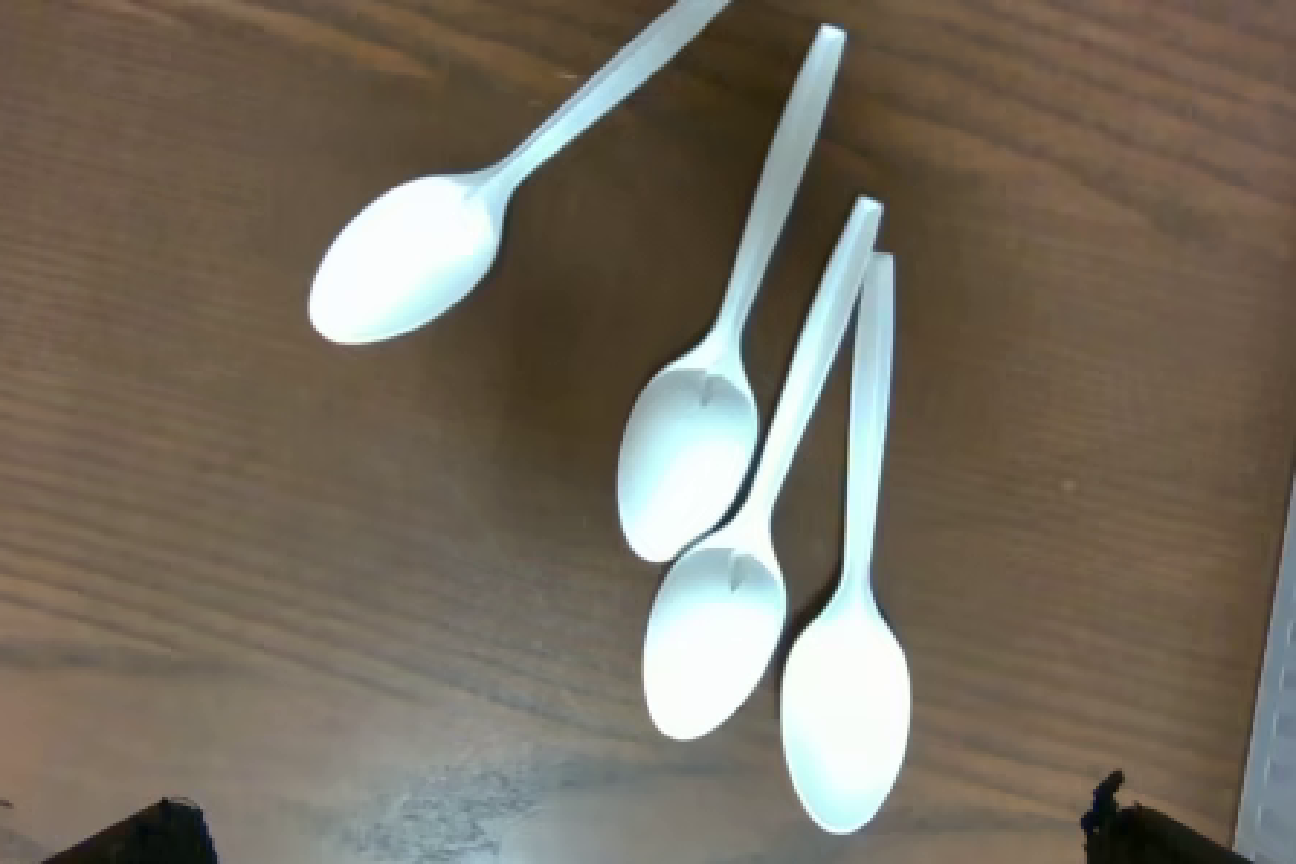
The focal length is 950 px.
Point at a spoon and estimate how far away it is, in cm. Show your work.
Position in the image: (714, 621)
Opposite edges: (678, 737), (856, 203)
Apparent size = √((856 − 678)² + (737 − 203)²) = 563 px
Physical size ≈ 16.8 cm
Depth = focal length × physical size / apparent size = 950 × 16.8 / 563 = 28.3 cm
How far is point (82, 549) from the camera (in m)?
0.270
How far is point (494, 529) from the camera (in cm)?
27.6
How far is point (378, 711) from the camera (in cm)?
27.3
